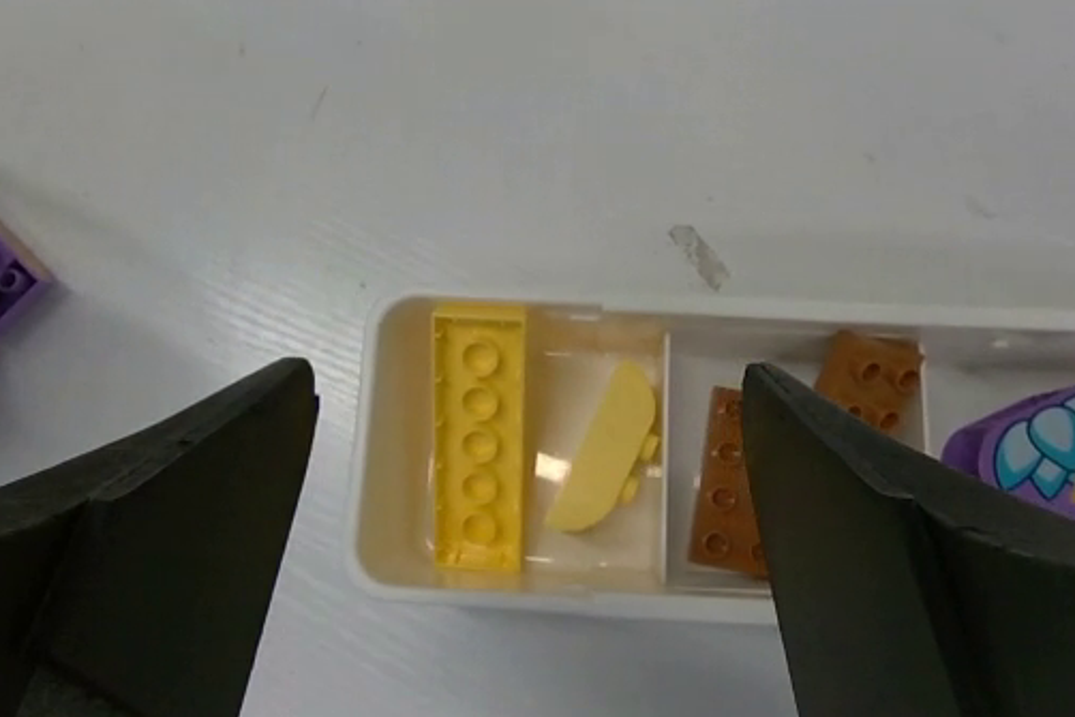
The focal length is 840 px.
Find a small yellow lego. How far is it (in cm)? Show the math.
Location: (619, 439)
Edges: (580, 529), (648, 383)
Size in the image = sqrt((648 - 580)**2 + (529 - 383)**2) = 161 px
True size ~ 5.3 cm
Depth = focal length * true size / size in the image = 840 * 5.3 / 161 = 27.7 cm
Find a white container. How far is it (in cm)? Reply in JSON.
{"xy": [988, 356], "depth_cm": 29.5}
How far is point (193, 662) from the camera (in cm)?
10.2
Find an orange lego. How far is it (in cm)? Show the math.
Location: (868, 375)
Edges: (827, 360), (913, 393)
Size in the image = sqrt((913 - 827)**2 + (393 - 360)**2) = 92 px
True size ~ 3.1 cm
Depth = focal length * true size / size in the image = 840 * 3.1 / 92 = 28.3 cm
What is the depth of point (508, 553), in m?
0.29
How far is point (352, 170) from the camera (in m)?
0.35
